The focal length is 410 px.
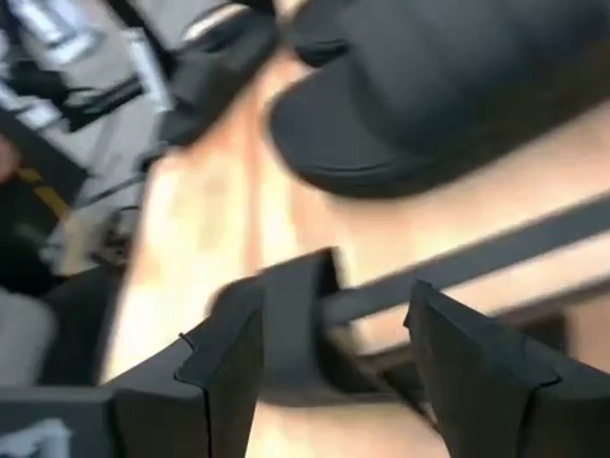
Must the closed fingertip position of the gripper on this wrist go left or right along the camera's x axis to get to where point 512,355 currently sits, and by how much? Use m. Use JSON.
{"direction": "right", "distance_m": 0.025}

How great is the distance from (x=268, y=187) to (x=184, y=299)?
147 mm

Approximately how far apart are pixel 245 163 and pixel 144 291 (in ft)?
0.614

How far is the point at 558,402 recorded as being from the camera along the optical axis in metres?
0.053

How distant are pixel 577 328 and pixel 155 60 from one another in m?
0.702

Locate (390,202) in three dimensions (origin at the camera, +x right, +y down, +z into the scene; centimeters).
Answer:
(7.6, -2.3, 36.4)

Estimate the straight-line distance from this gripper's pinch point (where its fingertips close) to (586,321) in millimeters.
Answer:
218

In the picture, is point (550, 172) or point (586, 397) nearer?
point (586, 397)

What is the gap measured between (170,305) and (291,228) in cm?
14.8

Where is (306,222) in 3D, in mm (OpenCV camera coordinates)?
(2, -7, 395)

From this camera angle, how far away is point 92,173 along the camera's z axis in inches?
93.38

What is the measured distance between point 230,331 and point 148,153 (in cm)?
59.6

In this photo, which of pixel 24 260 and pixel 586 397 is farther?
pixel 24 260

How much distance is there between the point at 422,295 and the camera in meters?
0.097

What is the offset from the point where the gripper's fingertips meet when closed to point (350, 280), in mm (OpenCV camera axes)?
(29, 23, 228)

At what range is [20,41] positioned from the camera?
68.5 cm

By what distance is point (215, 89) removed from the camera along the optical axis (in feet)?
1.843

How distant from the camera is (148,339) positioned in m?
0.403

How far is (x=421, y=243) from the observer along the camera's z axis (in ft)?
1.075

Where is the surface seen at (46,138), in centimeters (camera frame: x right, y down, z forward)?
(-139.6, -49.1, 216.6)

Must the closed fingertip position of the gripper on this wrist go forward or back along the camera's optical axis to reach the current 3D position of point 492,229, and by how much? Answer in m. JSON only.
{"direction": "forward", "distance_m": 0.198}

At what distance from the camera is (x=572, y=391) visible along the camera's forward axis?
0.055 m

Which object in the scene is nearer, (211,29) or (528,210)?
(528,210)

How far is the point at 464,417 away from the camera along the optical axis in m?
0.077

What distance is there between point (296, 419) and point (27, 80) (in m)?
0.744

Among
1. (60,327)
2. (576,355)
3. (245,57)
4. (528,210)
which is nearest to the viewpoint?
(576,355)

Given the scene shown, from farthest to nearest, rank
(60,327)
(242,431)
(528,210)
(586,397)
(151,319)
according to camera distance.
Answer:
(60,327)
(151,319)
(528,210)
(242,431)
(586,397)
